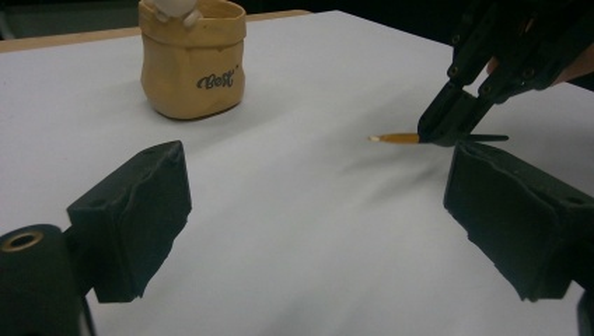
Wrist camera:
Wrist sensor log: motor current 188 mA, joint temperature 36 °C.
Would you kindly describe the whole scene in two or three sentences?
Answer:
A tan, sack-shaped pot with dark lettering and a white object at its top stands on a white surface. To the right, a dark gripper reaches in and holds a slim brush just above the surface. Two dark, blocky gripper fingers are spread apart in the foreground.
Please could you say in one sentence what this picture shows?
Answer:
It shows a white tabletop with a tan pot on it, a dark gripper holding a thin brush, and another gripper's open fingers in the foreground.
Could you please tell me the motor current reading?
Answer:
The motor current reading is 188 mA.
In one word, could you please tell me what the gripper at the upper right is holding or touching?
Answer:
Brush
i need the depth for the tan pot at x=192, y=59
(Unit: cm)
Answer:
Close to 21.7 cm.
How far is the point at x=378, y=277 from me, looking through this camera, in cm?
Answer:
It's roughly 15.8 cm from the lens.
